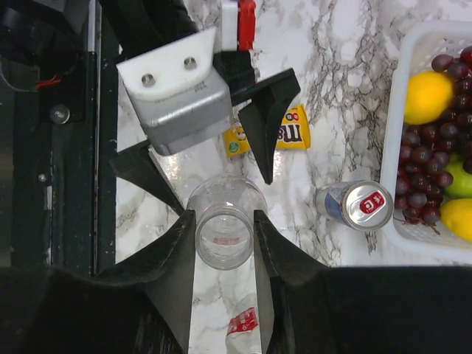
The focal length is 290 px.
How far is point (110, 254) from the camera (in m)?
0.44
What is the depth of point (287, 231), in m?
0.42
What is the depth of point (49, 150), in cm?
44.1
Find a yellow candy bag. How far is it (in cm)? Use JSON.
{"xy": [293, 132], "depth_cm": 41.0}
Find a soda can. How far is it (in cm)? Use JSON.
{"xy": [361, 204], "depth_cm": 29.1}
